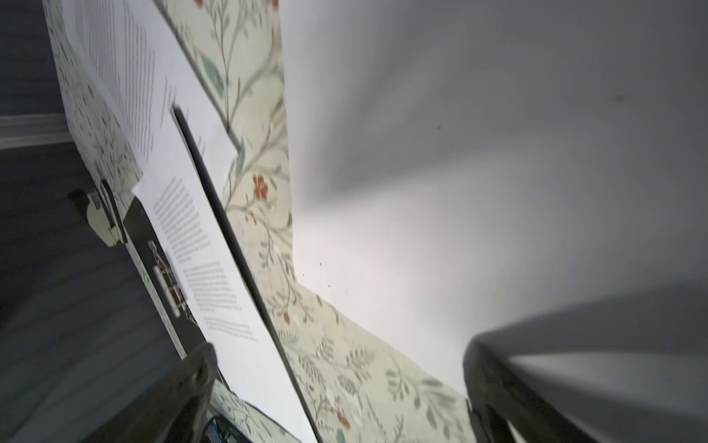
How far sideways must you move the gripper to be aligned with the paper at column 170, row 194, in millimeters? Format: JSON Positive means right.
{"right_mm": -173}
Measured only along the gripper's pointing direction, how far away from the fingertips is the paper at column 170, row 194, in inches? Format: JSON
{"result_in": 7}
